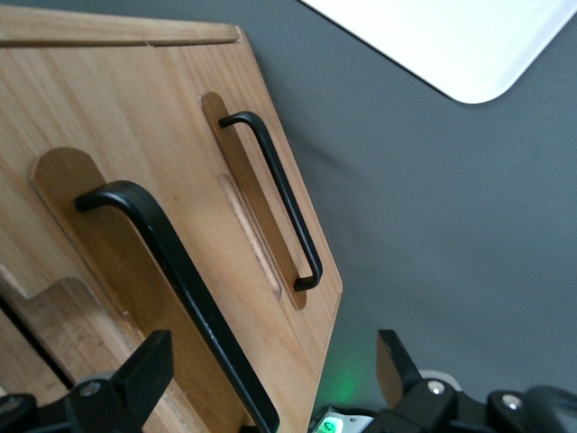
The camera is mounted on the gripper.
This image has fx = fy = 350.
thin black bar handle position in the image ... (188, 281)
estimated 3D distance, the spot at pixel (364, 408) to the spot at pixel (522, 152) (millimetres) ... 473
